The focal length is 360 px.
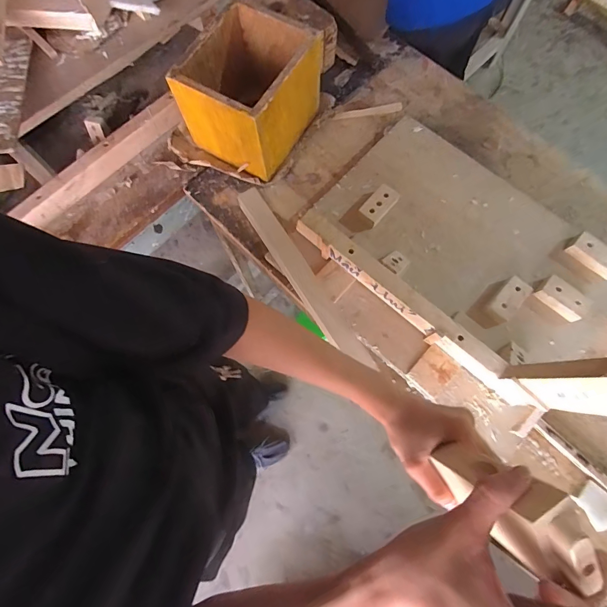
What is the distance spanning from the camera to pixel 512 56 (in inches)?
79.31

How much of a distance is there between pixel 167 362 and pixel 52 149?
74.5 cm

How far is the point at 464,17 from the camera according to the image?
0.79 meters

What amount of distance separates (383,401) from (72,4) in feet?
2.86

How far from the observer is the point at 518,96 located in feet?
6.31

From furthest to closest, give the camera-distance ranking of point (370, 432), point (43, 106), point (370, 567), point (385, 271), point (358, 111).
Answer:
point (370, 432) → point (358, 111) → point (43, 106) → point (385, 271) → point (370, 567)

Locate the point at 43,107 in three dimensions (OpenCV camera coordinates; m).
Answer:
(-0.467, -0.352, 0.646)

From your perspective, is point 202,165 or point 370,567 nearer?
point 370,567

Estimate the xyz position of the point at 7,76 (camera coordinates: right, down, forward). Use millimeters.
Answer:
(-531, -407, 645)

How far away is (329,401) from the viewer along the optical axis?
1.37 m

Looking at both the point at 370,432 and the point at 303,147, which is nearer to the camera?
the point at 303,147

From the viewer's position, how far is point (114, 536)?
0.811 ft

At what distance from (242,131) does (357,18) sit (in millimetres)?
600

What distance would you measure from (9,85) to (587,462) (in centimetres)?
116.0

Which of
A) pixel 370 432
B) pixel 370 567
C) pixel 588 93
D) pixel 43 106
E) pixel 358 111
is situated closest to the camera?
pixel 370 567

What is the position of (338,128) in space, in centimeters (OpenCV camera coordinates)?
(7.6, -37.8, 77.7)

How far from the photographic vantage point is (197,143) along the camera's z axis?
29.49 inches

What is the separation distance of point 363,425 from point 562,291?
90.7 cm

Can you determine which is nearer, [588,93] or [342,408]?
[342,408]

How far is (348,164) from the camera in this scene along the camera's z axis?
74.7cm

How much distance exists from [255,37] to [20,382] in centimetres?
73.7

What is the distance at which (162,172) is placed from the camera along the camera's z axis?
761mm

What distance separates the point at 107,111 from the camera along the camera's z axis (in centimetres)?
82.0
